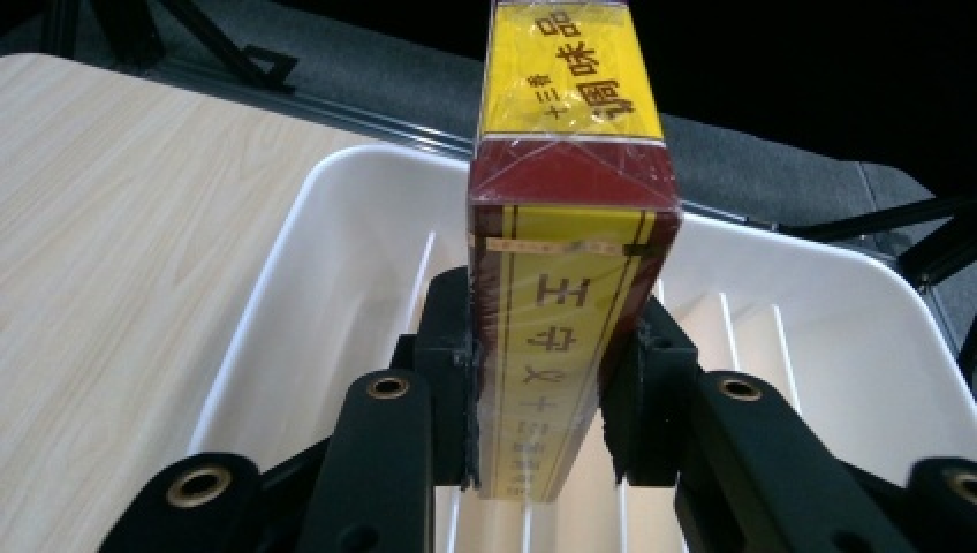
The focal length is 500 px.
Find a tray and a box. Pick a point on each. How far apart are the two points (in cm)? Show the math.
Tray: pixel (349, 220), depth ≈ 20.4 cm
Box: pixel (570, 277), depth ≈ 6.9 cm
Difference across the image ≈ 7.2 cm
Depth difference = 20.4 - 6.9 = 13.5 cm
Total distance = √(difference across the image² + depth difference²) = √(7.2² + 13.5²) = 15.3 cm
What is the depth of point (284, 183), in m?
0.282
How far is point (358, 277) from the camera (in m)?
0.234
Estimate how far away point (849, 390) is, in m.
0.207
